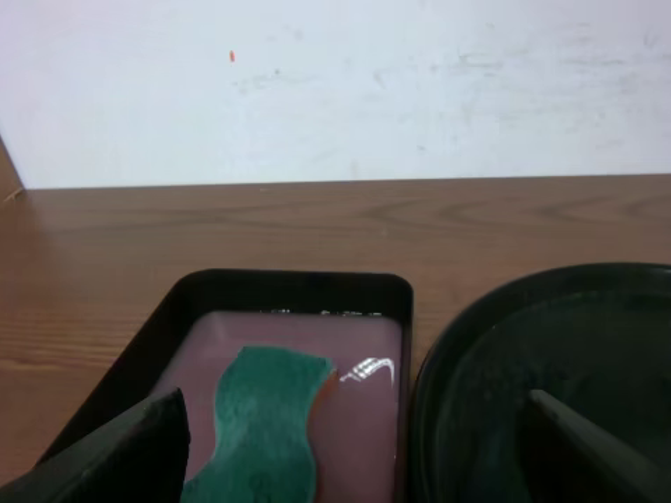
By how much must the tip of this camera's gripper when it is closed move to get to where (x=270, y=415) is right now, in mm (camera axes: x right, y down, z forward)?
(-40, 61, 169)

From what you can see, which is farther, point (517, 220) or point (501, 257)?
point (517, 220)

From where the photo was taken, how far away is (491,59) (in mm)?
517

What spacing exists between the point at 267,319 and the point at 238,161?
0.317 meters

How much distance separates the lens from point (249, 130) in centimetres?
60.2

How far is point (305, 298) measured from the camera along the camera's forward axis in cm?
37.3

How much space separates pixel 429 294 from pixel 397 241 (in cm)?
9.5

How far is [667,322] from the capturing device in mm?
331

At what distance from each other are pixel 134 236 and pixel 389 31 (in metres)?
0.377

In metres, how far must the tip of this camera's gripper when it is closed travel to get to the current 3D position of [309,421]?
0.207

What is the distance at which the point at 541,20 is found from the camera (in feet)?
1.609

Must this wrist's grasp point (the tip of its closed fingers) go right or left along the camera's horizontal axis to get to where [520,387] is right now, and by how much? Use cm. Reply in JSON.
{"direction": "right", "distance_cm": 12.0}

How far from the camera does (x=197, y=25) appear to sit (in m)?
0.544

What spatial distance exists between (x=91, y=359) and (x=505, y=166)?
50.8cm

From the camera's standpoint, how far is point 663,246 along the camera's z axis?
42.3 centimetres

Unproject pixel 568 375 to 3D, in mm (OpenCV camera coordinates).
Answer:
(157, 83, 298)

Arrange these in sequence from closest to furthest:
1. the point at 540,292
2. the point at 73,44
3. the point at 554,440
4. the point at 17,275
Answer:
the point at 554,440 → the point at 540,292 → the point at 17,275 → the point at 73,44

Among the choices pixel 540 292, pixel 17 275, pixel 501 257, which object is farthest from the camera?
pixel 17 275

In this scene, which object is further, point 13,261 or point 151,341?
point 13,261

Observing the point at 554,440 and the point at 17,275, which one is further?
the point at 17,275

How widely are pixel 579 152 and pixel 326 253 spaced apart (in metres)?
0.357

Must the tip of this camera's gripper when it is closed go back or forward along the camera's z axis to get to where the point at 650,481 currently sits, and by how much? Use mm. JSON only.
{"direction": "back", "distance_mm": 38}

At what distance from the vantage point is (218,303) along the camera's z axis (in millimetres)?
387

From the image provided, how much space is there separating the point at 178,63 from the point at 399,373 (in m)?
0.473

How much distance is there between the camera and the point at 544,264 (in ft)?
1.367

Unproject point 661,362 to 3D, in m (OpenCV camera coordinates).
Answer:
(0.224, 0.076, 0.300)

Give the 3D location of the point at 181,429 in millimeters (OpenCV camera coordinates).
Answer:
(-32, 37, 95)
